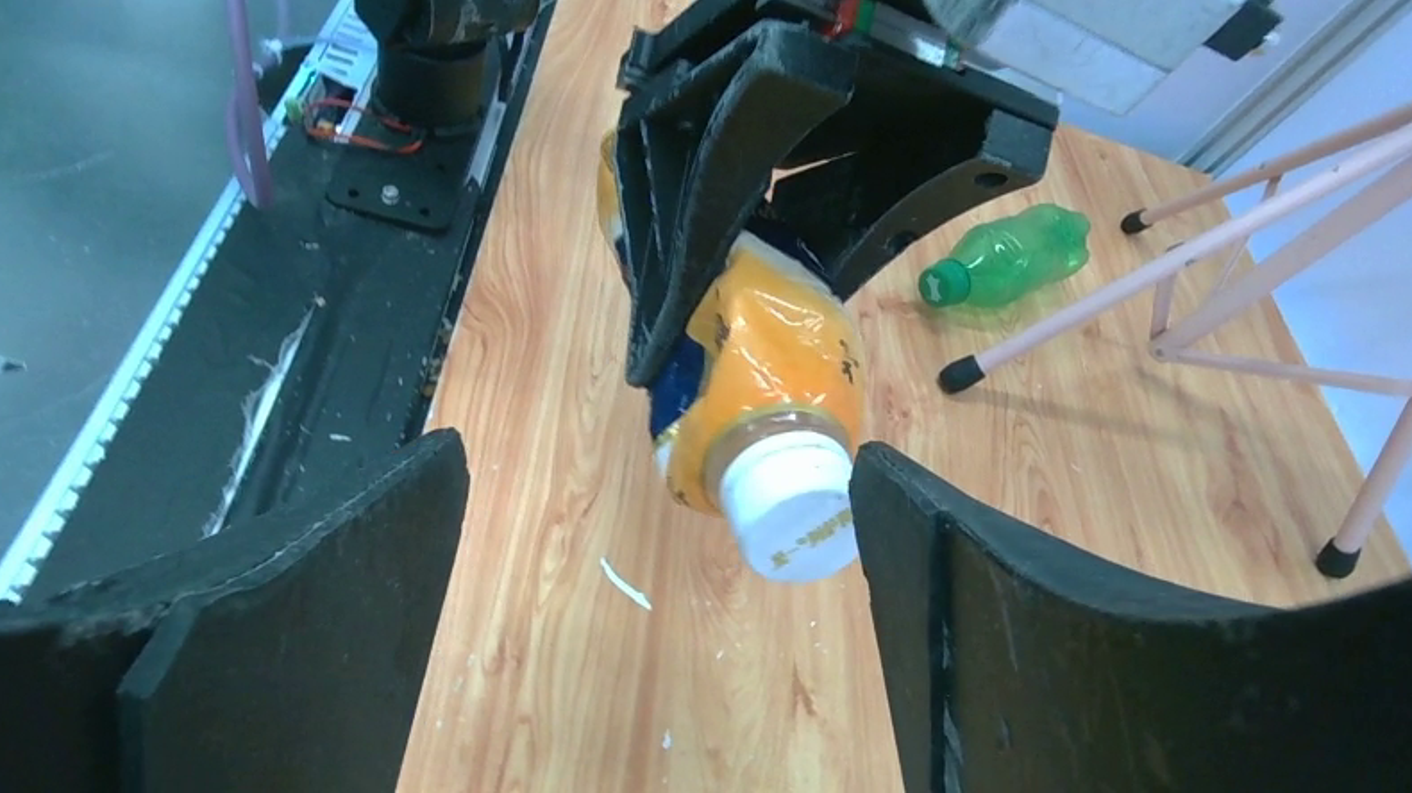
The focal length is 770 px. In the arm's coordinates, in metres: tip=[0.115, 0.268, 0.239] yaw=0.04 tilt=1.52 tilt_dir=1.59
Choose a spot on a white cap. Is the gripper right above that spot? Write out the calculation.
White cap: at (787, 475)
Going straight down, the gripper lands at: (489, 706)
Offset right in the image: about 0.029 m
Offset up in the image: about 0.001 m
Image right, in the arm's axes = (cos(yaw), sin(yaw)) = (cos(0.04), sin(0.04)) = (0.999, 0.040)
Image up, in the arm's axes = (-sin(yaw), cos(yaw)) = (-0.040, 0.999)
Move = offset right * image right + offset up * image up = 0.029 * (0.999, 0.040) + 0.001 * (-0.040, 0.999) = (0.029, 0.002) m
Goal = tip + move = (0.115, 0.268) + (0.029, 0.002) = (0.144, 0.270) m
Length of the move = sqrt(0.029^2 + 0.002^2) = 0.029 m
Lined up (within 0.02 m)? 0.029 >= 0.02, so no
